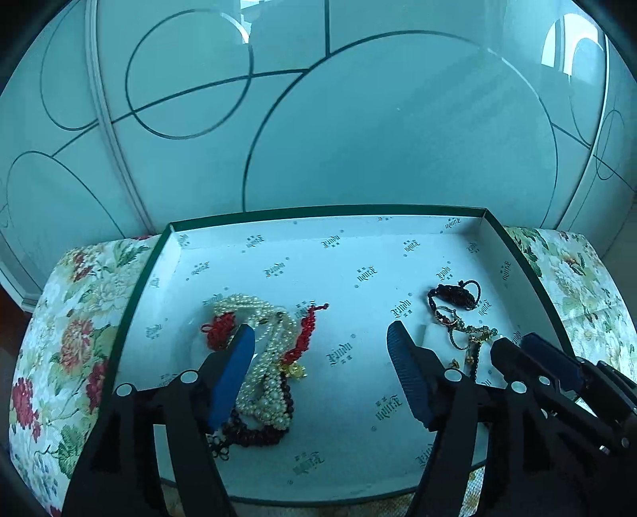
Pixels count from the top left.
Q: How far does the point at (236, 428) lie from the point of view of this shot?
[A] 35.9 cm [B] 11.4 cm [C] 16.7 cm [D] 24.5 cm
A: B
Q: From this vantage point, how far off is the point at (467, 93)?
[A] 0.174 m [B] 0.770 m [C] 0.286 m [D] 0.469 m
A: A
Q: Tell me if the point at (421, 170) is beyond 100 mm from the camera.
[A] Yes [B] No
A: A
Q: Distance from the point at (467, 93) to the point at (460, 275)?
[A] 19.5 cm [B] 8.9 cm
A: A
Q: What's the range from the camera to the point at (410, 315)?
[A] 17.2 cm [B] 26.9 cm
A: A
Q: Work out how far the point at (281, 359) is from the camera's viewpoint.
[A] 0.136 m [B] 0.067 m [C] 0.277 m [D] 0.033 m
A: A
